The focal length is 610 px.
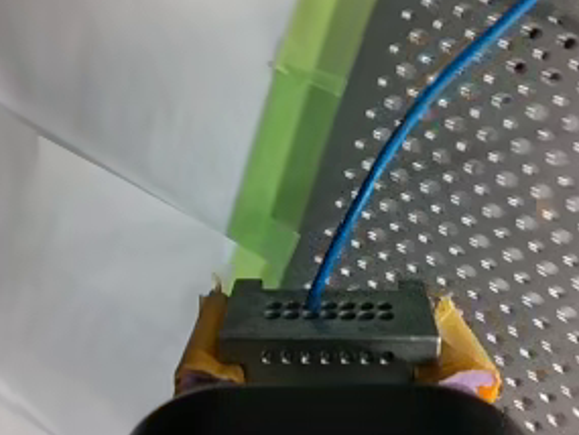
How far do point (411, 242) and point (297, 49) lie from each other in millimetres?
143

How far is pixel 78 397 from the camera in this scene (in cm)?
51.8

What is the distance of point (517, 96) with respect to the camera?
34.3 centimetres

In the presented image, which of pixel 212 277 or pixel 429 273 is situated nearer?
pixel 429 273

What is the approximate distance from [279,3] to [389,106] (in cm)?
10.0

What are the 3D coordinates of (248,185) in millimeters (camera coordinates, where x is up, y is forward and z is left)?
(21, 420, 28)

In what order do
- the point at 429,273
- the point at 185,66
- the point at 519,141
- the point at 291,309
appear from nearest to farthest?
the point at 291,309, the point at 519,141, the point at 429,273, the point at 185,66

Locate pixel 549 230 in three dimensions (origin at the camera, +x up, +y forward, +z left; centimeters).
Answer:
(-0.7, 34.2, -14.8)

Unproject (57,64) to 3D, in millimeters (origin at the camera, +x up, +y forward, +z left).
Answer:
(118, 487, 178)

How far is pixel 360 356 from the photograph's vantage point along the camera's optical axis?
114 mm

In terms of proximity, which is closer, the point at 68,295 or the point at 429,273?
the point at 429,273

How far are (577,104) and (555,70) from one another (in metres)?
0.023

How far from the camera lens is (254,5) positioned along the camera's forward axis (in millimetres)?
406

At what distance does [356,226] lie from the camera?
1.280 ft

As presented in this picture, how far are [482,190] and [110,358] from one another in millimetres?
321

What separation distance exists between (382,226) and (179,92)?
0.174 metres

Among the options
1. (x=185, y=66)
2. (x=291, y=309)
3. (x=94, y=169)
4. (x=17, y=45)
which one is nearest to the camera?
(x=291, y=309)

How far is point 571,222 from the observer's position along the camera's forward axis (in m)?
0.337

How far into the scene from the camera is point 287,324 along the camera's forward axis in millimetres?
119

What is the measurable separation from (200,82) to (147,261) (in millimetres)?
140

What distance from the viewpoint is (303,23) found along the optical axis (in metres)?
0.392

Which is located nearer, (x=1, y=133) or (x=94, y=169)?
(x=94, y=169)

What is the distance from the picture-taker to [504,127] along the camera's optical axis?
0.347m
